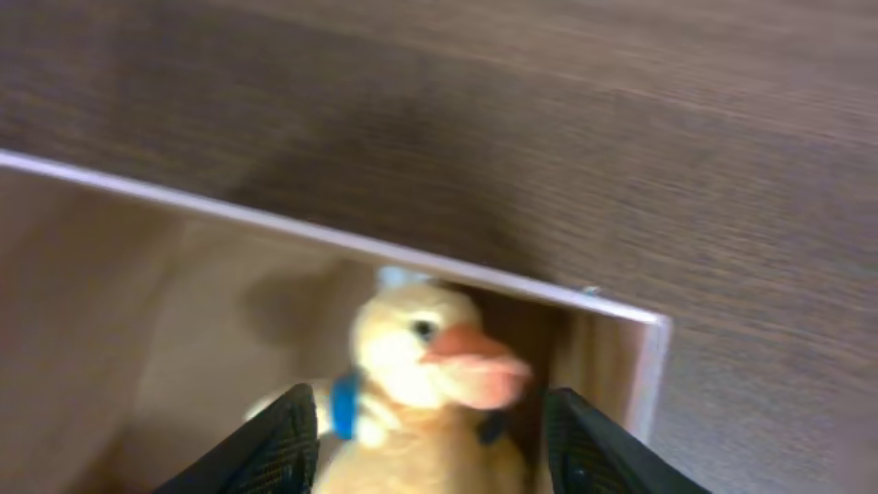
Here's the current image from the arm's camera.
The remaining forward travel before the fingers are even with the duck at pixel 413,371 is 4.6 centimetres.
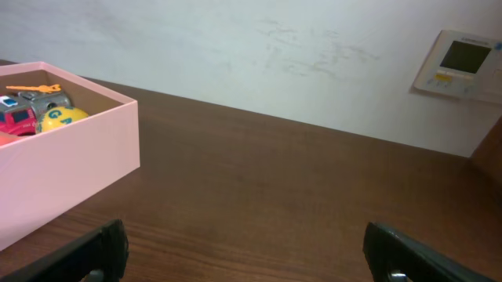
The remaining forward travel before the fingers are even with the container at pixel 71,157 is 15.8 centimetres.
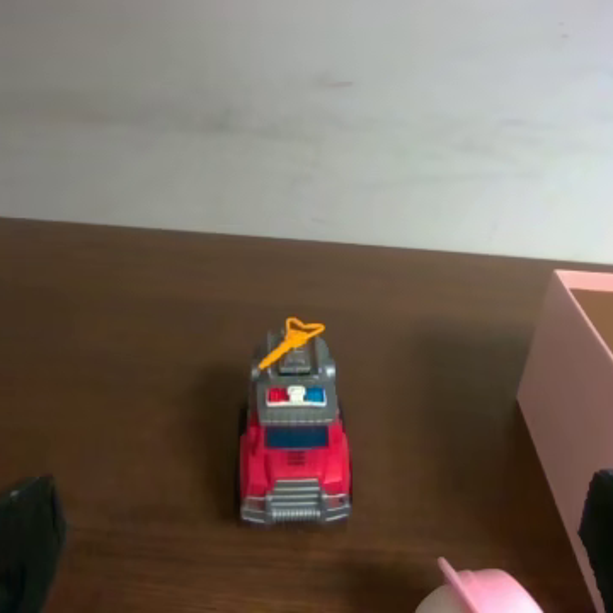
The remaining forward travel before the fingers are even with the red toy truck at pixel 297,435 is 15.1 centimetres.
